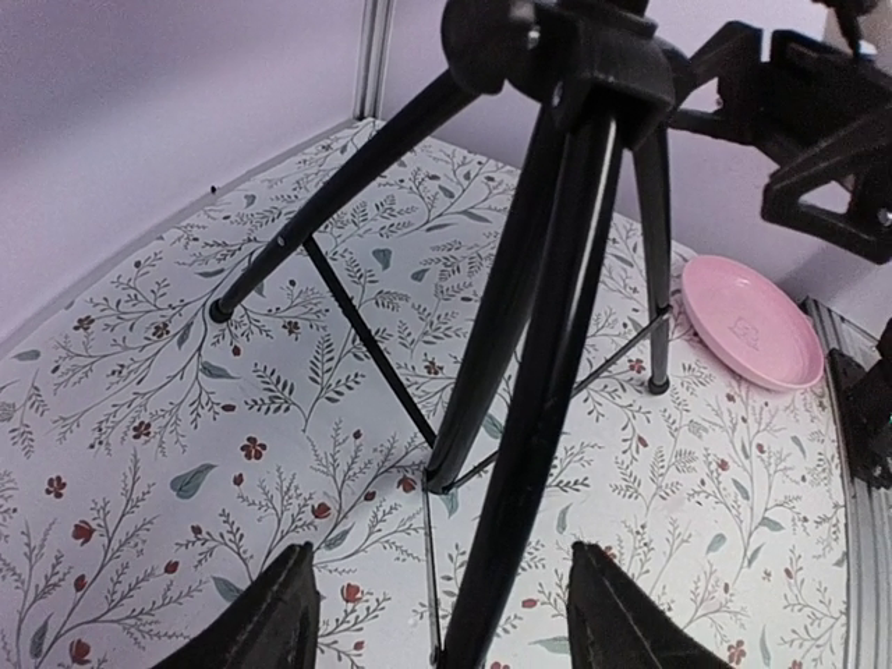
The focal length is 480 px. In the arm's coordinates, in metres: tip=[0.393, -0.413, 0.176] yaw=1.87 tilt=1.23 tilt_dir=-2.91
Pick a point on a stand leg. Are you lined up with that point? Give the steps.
Stand leg: at (537, 363)
Going straight down, the gripper lands at: (388, 648)
Offset right in the image ≈ 0.014 m
Offset up in the image ≈ 0.034 m
Image right, in the arm's axes = (cos(yaw), sin(yaw)) = (cos(1.87), sin(1.87)) = (-0.295, 0.956)
Image up, in the arm's axes = (-sin(yaw), cos(yaw)) = (-0.956, -0.295)
Move = offset right × image right + offset up × image up = 0.014 × (-0.295, 0.956) + 0.034 × (-0.956, -0.295) = (-0.037, 0.003) m
Goal = tip + move = (0.393, -0.413) + (-0.037, 0.003) = (0.356, -0.410) m
Distance to move = √((-0.037)² + 0.003²) = 0.037 m
Lined up (within 0.02 m)? 0.037 ≥ 0.02, so no
